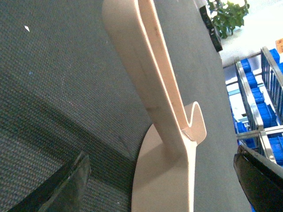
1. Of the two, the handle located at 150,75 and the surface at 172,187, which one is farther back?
That would be the surface at 172,187.
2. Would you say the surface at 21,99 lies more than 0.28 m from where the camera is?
no
